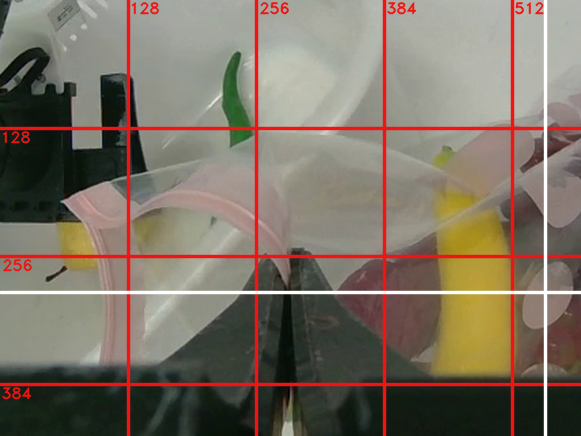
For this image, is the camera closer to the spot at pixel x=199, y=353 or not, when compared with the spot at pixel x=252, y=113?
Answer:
yes
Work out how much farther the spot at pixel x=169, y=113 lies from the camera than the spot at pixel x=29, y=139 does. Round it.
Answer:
approx. 19 cm
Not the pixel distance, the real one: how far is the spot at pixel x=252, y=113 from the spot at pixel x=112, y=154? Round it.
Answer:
approx. 17 cm
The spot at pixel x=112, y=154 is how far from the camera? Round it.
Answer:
approx. 37 cm
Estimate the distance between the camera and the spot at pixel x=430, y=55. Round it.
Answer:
approx. 45 cm
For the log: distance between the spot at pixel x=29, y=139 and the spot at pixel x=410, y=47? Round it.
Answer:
approx. 28 cm
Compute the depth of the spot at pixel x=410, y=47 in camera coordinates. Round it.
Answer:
approx. 46 cm
